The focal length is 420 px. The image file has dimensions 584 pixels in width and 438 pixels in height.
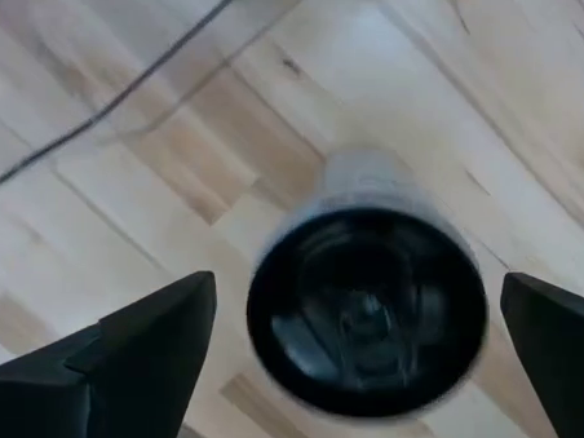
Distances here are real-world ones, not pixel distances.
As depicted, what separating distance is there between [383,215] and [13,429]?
0.231ft

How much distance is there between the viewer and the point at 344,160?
240mm

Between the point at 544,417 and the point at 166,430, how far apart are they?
0.275m

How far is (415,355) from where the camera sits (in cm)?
9.6

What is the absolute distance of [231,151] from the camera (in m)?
0.250

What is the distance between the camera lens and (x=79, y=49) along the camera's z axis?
249mm

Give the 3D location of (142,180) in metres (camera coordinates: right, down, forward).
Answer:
(-0.091, -0.024, 0.263)

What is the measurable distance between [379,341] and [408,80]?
0.170m

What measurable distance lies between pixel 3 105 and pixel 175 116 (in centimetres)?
10.9

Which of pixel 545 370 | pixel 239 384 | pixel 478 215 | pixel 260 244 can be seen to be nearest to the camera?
pixel 545 370

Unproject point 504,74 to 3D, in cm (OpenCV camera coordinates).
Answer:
(11.4, -7.8, 21.6)

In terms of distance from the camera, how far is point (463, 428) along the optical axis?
0.889ft

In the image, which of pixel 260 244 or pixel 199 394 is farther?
pixel 199 394

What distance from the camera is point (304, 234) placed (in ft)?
0.313

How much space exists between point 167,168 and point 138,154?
0.063 ft

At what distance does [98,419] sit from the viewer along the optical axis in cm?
6.2

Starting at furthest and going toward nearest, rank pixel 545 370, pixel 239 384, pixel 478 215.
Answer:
pixel 239 384, pixel 478 215, pixel 545 370

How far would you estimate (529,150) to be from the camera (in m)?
0.223

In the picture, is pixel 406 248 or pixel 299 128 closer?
pixel 406 248

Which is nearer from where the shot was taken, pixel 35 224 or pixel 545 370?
pixel 545 370

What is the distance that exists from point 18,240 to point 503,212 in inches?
12.10

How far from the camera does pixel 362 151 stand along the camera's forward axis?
237 millimetres

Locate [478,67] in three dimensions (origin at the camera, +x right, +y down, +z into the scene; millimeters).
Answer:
(100, -81, 217)
